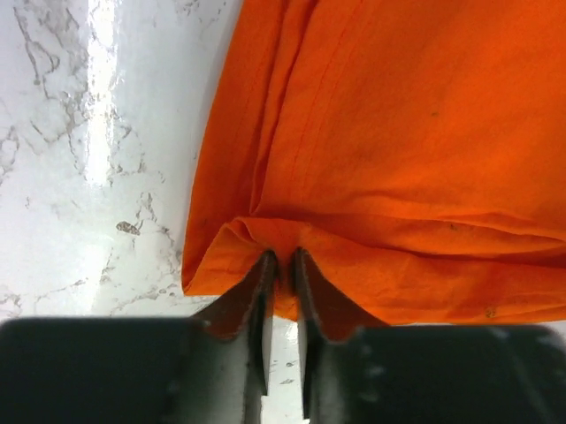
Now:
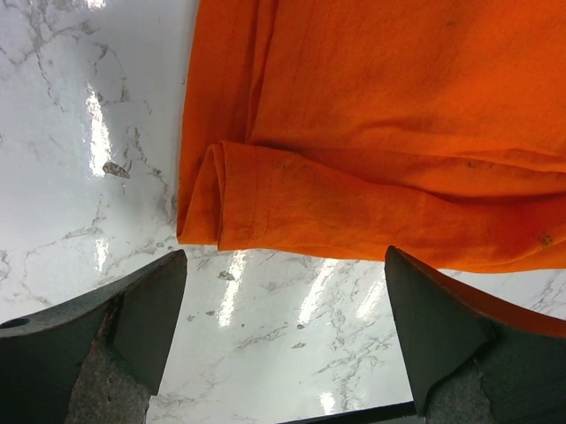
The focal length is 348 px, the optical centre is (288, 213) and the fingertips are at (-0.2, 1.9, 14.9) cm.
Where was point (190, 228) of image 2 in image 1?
[199, 282]
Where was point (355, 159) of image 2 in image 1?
[346, 222]
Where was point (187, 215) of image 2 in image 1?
[196, 271]
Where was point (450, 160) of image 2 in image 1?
[434, 223]
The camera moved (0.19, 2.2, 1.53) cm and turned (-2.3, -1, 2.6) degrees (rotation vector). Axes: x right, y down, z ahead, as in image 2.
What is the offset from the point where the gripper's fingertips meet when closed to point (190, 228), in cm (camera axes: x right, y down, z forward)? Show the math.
In image 1: (199, 282)
Lens distortion: small
Corrected for the turn = (199, 282) rotated by (2.3, 1, -2.6) degrees = (209, 271)
Disparity in y = 271 - 228 = 43 px
Pixels from centre = 271 - 213 = 58 px
Depth = (focal length * move down - pixels from centre * move ahead) / disparity = (348 * 2.2 - 58 * 1.53) / 43 = (765.6 - 88.74) / 43 = 676.86 / 43 = 15.7 cm
Right of the camera = (x - centre x) * depth / focal length = (190 - 288) * 15.7 / 348 = -4.4 cm
Down from the camera = (y - centre y) * depth / focal length = (228 - 213) * 15.7 / 348 = 0.7 cm
Offset = (right, down, depth) - fingertips = (-4.4, 0.7, 15.7) - (-0.2, 1.9, 14.9) = (-4.2, -1.2, 0.8) cm
Between the fingers? maybe
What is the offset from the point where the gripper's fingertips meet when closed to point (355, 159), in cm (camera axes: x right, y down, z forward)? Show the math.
In image 1: (346, 222)
Lens distortion: small
Corrected for the turn = (346, 222) rotated by (2.3, 1, -2.6) degrees = (352, 205)
Disparity in y = 205 - 159 = 46 px
Pixels from centre = 205 - 213 = -8 px
Depth = (focal length * move down - pixels from centre * move ahead) / disparity = (348 * 2.2 - (-8) * 1.53) / 46 = (765.6 - (-12.24)) / 46 = 777.84 / 46 = 16.9 cm
Right of the camera = (x - centre x) * depth / focal length = (355 - 288) * 16.9 / 348 = 3.3 cm
Down from the camera = (y - centre y) * depth / focal length = (159 - 213) * 16.9 / 348 = -2.6 cm
Offset = (right, down, depth) - fingertips = (3.3, -2.6, 16.9) - (-0.2, 1.9, 14.9) = (3.5, -4.5, 2.0) cm
Between the fingers? no
